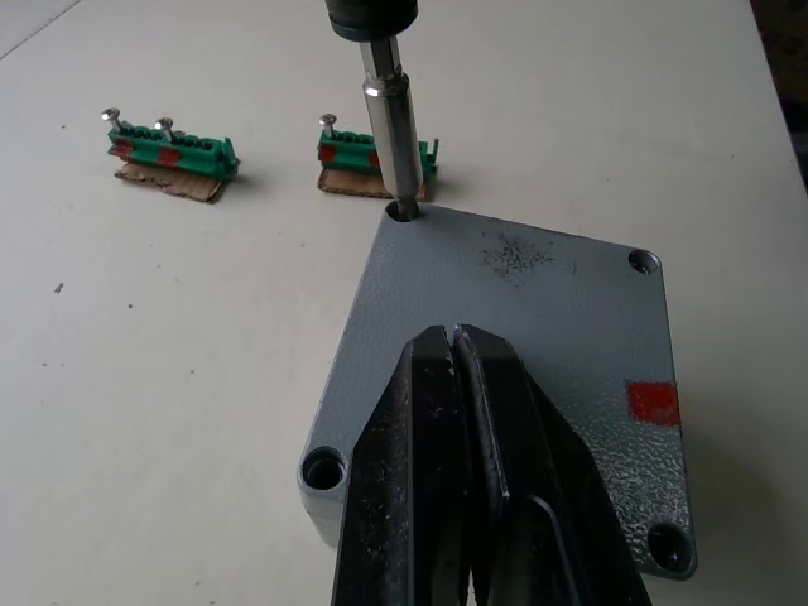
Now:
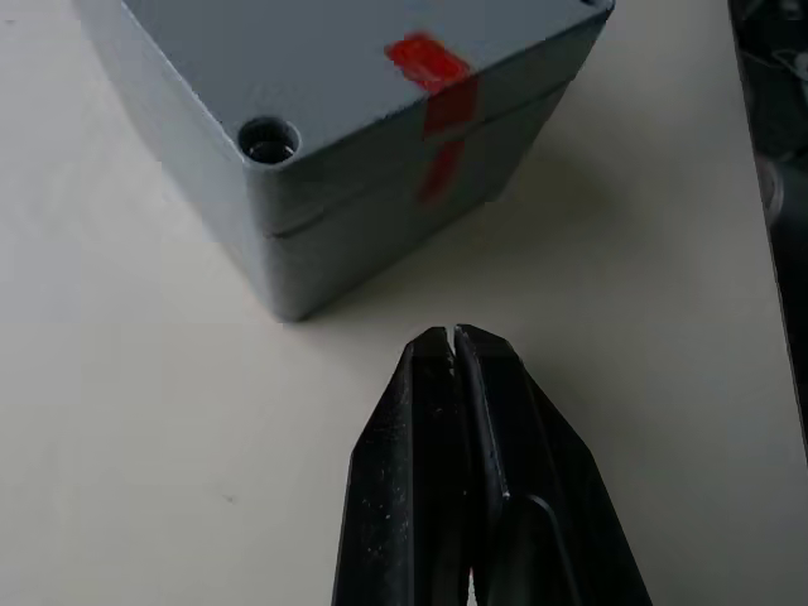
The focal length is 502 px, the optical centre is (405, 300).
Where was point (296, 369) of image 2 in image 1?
out of view
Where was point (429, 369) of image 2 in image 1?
on the gripper
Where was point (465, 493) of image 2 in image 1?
on the gripper
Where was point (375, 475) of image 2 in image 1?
on the gripper
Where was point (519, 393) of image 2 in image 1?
on the gripper
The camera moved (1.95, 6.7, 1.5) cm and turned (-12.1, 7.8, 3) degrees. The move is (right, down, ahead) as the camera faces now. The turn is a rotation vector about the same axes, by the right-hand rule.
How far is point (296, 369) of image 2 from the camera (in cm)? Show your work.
Same point in image 1: out of view, so can't triangulate
Depth by eye: about 11.6 cm
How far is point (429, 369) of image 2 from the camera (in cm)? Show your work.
Same point in image 1: it moves with the camera, so can't triangulate
Depth by eye: about 7.5 cm
